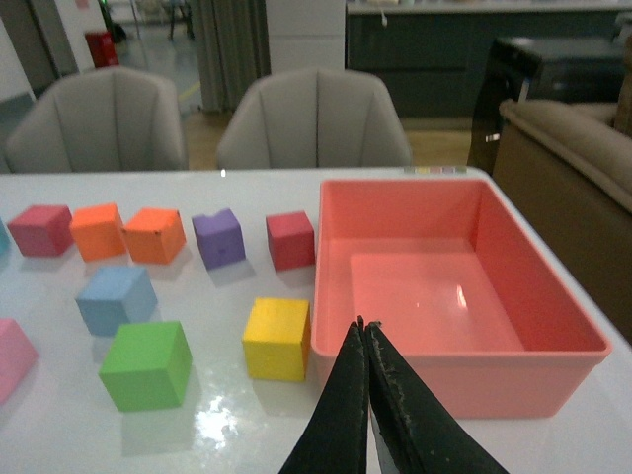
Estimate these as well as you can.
Operator: what's the real distance pixel (x=280, y=119) to pixel (x=249, y=457)
Robot: 0.835 m
Operator: Work out how far pixel (x=349, y=257) is from pixel (x=521, y=427).
Robot: 0.309 m
Operator: What's the camera's distance to pixel (x=208, y=298)?
Robot: 0.531 m
Operator: Quick one: depth of pixel (x=349, y=257)?
Robot: 0.595 m
Operator: How much deeper does pixel (x=61, y=300) sit in the image than pixel (x=197, y=387)?
Robot: 0.116 m
Operator: How far off is pixel (x=208, y=298) from pixel (x=61, y=300)?
Robot: 0.202 m
Operator: In this picture, how far from the camera is pixel (x=280, y=119)?
Robot: 1.015 m
Operator: Estimate how far from the lens pixel (x=249, y=457) is.
Robot: 0.355 m
